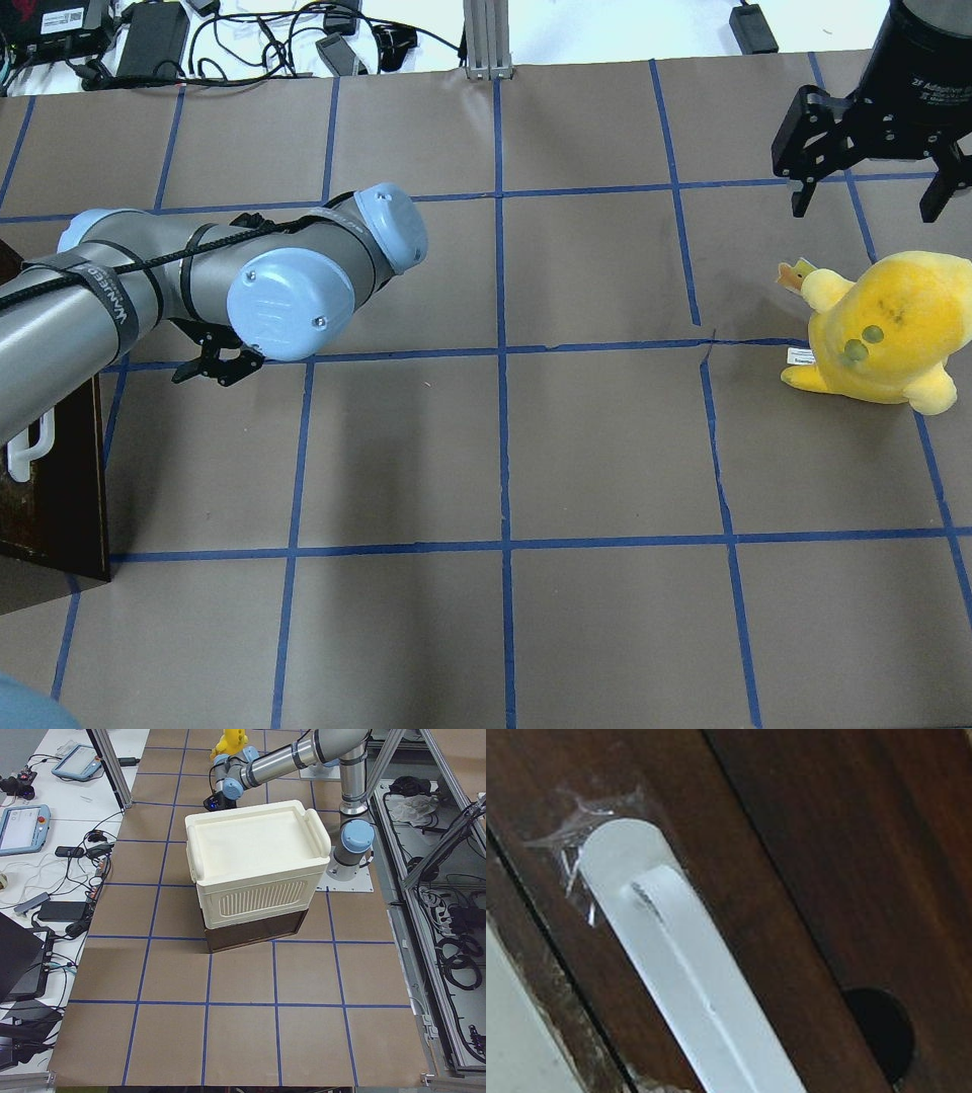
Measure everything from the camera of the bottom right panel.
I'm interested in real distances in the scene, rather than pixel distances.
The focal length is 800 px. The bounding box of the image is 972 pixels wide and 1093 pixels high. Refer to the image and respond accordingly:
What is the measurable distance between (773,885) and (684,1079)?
0.074m

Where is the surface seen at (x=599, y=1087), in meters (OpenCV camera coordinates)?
(-0.041, 0.057, 0.262)

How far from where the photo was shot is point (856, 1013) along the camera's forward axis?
0.936 feet

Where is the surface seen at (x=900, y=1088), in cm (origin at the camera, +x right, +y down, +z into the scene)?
(6.2, 6.5, 28.4)

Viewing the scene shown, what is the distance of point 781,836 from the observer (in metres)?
0.289

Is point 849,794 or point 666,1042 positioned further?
point 849,794

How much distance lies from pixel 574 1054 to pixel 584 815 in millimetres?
78

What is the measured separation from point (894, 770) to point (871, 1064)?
0.111 meters

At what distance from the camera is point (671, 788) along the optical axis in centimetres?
28.4

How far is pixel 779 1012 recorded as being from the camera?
27.9cm

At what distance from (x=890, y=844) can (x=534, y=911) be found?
0.419 feet

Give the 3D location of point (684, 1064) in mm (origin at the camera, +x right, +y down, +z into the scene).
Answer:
(-14, 51, 269)

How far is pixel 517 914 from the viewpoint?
26.6cm

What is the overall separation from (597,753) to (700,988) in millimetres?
91

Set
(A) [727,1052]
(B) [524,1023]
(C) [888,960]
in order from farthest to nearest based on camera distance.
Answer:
(C) [888,960] > (B) [524,1023] > (A) [727,1052]

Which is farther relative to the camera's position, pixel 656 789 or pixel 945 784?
pixel 945 784

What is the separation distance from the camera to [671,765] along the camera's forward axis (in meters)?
0.285

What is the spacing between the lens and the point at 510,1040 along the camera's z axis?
0.266 meters

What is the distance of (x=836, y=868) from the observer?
29.2 cm

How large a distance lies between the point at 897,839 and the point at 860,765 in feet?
0.101

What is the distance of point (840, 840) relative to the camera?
0.965 feet

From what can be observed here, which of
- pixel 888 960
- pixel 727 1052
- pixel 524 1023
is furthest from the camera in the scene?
pixel 888 960
